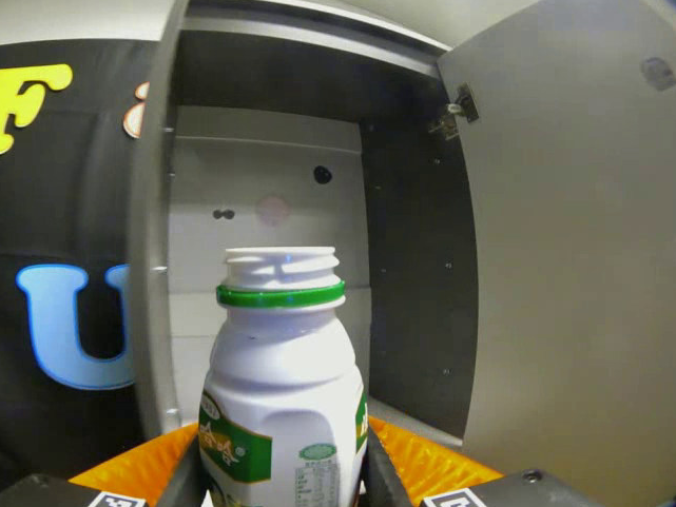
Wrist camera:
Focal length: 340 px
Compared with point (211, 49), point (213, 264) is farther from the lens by nineteen centimetres.
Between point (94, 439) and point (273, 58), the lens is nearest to point (273, 58).
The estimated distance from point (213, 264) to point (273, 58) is thirty-six centimetres.
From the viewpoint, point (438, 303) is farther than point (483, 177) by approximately nine centimetres.
